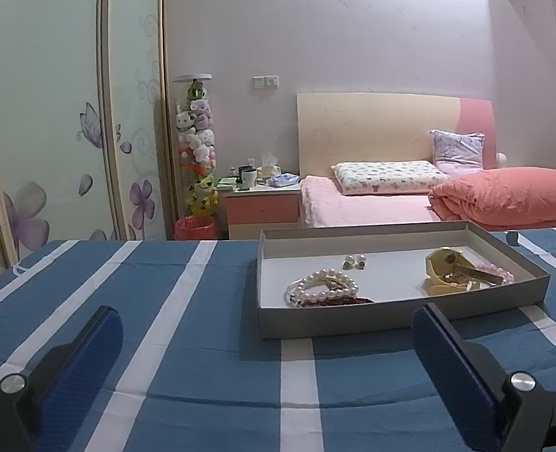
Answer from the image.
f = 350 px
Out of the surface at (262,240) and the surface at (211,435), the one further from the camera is the surface at (262,240).
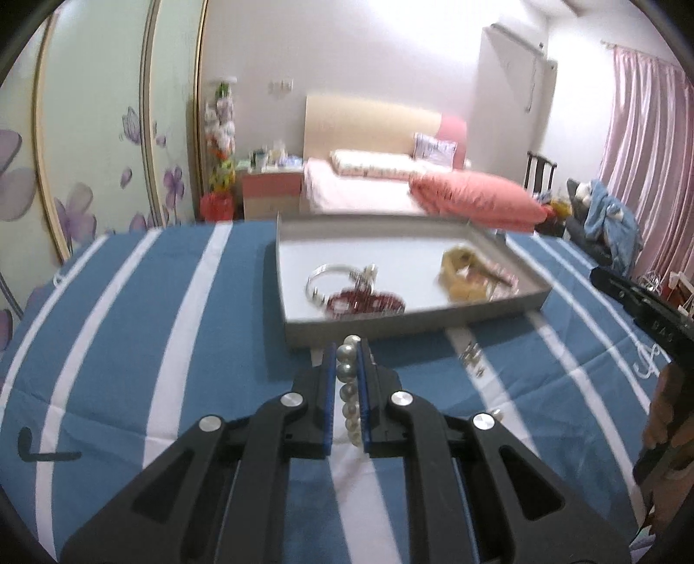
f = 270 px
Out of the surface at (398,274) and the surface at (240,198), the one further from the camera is the surface at (240,198).
